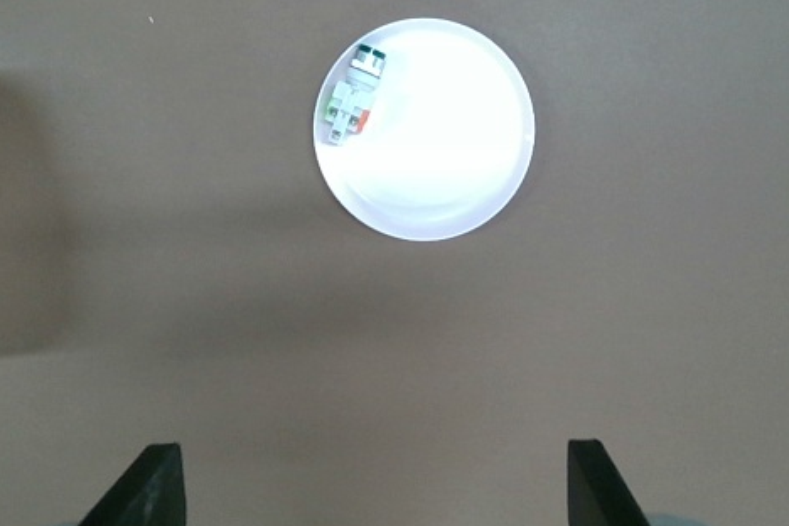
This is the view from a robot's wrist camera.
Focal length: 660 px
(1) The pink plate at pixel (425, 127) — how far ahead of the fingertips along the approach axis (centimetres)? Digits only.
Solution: 40.9
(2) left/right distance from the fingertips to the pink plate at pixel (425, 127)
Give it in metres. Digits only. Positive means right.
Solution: 0.021
